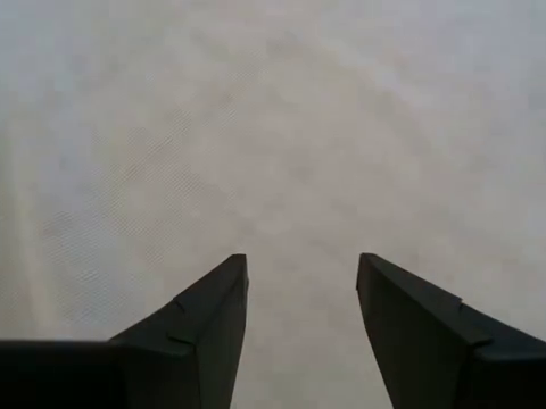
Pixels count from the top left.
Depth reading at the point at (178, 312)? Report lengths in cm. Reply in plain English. Close to 6.8 cm.
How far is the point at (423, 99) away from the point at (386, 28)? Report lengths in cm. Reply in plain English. I get 5.0 cm.
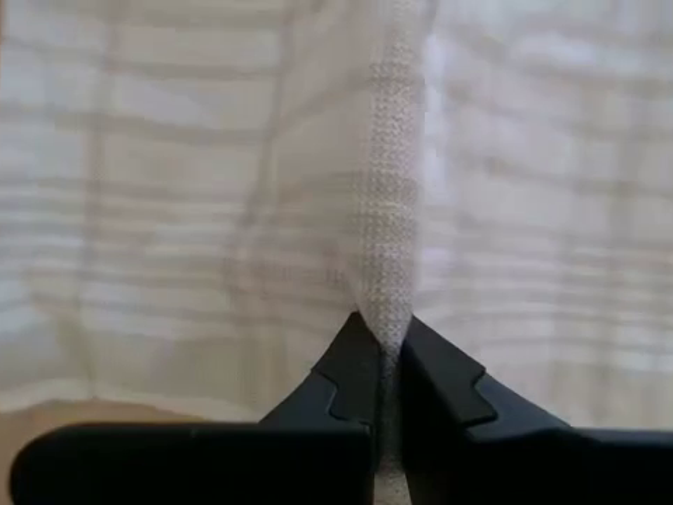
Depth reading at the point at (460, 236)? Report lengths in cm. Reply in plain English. Close to 18.0 cm.
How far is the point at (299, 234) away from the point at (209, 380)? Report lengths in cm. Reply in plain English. I get 6.8 cm.
